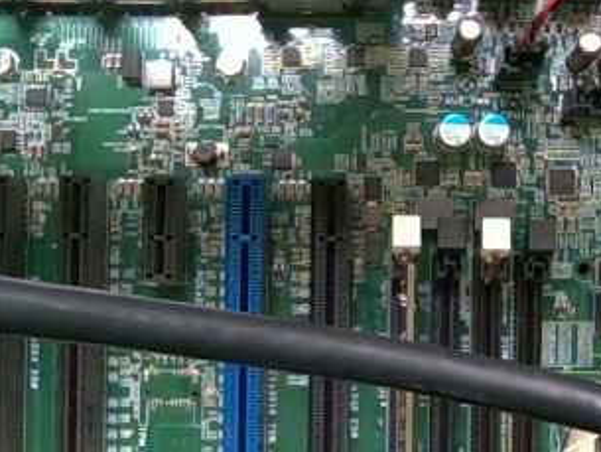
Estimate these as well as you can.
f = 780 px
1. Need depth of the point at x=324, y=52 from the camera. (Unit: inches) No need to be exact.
8
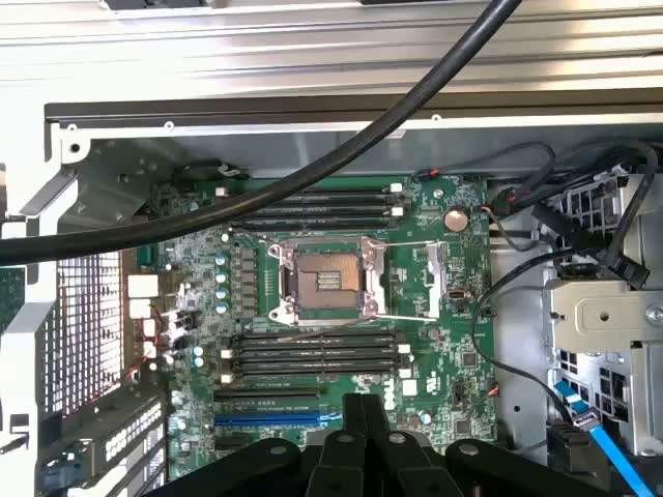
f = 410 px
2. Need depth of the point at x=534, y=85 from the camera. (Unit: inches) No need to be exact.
15
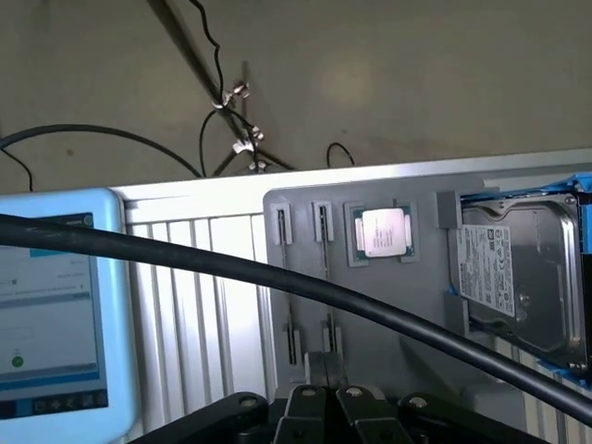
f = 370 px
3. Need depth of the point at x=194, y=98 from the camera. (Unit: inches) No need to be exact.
48
